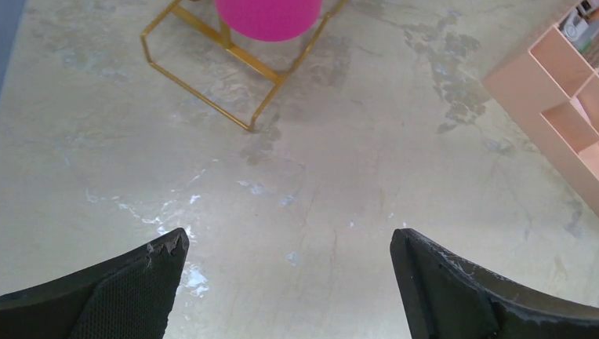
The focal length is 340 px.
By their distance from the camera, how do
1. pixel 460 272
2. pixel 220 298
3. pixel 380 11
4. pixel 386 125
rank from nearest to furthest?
pixel 460 272
pixel 220 298
pixel 386 125
pixel 380 11

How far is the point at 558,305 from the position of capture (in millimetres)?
68

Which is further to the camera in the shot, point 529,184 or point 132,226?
point 529,184

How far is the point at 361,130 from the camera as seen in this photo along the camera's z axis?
446 millimetres

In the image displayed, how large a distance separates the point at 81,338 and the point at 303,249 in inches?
13.02

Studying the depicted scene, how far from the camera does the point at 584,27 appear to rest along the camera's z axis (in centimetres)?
52.1

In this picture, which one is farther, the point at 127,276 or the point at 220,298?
the point at 220,298

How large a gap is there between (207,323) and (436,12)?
0.529 m

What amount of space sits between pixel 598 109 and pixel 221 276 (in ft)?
1.781

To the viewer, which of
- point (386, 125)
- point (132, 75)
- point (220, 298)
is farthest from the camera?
point (386, 125)

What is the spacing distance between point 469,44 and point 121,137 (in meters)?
0.500

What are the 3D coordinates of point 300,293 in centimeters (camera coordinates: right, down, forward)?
(0.2, 14.6, 39.1)

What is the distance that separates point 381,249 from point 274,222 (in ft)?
0.453

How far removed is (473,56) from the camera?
1.647 ft

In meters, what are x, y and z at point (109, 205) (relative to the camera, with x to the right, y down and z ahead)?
(-0.209, 0.040, 0.377)

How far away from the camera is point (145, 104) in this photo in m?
0.405

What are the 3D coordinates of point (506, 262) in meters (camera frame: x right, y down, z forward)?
(0.284, 0.127, 0.443)

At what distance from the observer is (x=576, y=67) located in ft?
1.421

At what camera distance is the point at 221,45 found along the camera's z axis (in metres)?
0.435

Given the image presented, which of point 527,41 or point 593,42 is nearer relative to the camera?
point 527,41

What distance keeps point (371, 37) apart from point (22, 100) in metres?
0.434

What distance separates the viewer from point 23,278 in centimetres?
34.9

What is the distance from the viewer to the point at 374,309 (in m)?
0.401
